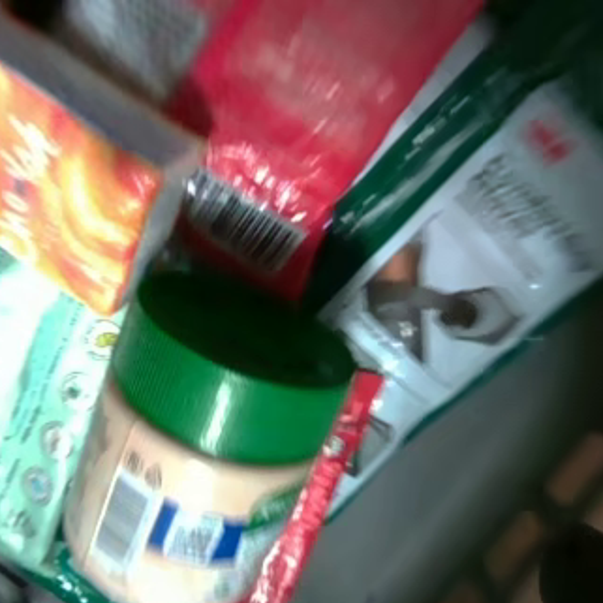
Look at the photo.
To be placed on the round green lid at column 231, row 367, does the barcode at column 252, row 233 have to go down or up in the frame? down
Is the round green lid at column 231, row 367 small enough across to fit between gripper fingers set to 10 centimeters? Yes.
